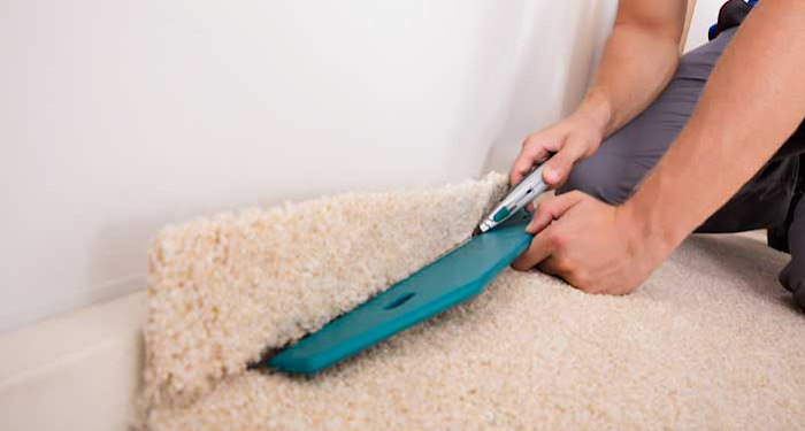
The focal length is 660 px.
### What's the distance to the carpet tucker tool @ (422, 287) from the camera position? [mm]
544

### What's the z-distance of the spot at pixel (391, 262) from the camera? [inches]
22.1

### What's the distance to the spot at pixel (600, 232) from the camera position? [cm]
68.0

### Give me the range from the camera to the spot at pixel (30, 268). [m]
0.444

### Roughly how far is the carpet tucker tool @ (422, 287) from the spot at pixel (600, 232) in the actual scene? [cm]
23.7

